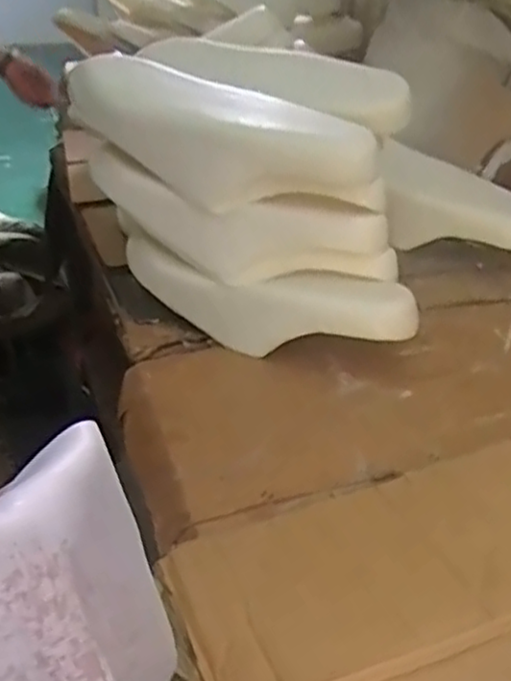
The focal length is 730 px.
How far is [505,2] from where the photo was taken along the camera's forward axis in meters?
1.38

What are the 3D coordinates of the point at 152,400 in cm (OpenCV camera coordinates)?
(-14.3, 8.4, 101.1)

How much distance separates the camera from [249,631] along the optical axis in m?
0.68

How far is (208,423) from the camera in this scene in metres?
0.99

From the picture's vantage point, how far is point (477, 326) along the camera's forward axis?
1236 mm

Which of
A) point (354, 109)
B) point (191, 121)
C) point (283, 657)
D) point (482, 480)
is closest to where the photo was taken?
point (283, 657)

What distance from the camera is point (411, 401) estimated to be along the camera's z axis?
103.3 cm

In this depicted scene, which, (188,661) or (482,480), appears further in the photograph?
(482,480)

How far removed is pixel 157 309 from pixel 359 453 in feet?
1.51

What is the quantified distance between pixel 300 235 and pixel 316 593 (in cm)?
57.3

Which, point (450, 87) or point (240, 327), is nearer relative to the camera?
point (240, 327)

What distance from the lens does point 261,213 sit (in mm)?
1088

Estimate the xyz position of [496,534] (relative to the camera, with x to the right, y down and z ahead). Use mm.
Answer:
(259, 209, 771)

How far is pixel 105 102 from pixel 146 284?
0.905 ft

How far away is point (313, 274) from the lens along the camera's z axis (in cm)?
113.7

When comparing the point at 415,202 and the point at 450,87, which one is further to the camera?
the point at 450,87

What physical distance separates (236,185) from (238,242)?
0.09 meters

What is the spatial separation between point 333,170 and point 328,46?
104.3 cm

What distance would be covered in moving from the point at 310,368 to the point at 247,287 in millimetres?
161

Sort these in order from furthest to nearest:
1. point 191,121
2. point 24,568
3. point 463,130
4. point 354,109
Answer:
point 463,130 > point 354,109 > point 191,121 > point 24,568

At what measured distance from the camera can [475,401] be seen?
1.06 meters

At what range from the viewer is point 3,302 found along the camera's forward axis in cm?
230.7

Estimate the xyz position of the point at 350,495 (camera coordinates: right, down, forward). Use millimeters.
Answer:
(114, 187, 868)
